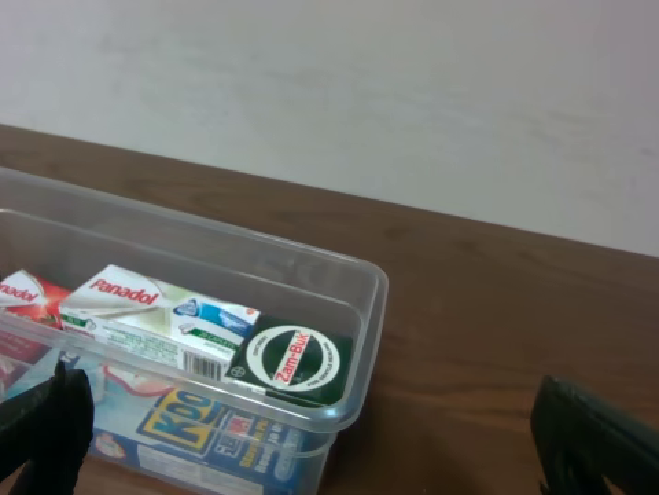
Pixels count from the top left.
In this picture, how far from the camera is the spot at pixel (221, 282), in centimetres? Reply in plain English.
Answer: The distance from the camera to the spot at pixel (221, 282) is 31.5 cm.
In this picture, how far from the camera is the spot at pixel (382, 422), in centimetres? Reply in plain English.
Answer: The distance from the camera to the spot at pixel (382, 422) is 30.1 cm.
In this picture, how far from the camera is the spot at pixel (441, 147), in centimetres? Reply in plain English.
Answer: The distance from the camera to the spot at pixel (441, 147) is 56.9 cm.
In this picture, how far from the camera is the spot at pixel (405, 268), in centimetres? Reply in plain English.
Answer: The distance from the camera to the spot at pixel (405, 268) is 47.7 cm.
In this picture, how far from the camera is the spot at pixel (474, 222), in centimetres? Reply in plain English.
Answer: The distance from the camera to the spot at pixel (474, 222) is 60.4 cm.
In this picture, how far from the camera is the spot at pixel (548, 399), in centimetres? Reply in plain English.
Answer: The distance from the camera to the spot at pixel (548, 399) is 9.2 cm.
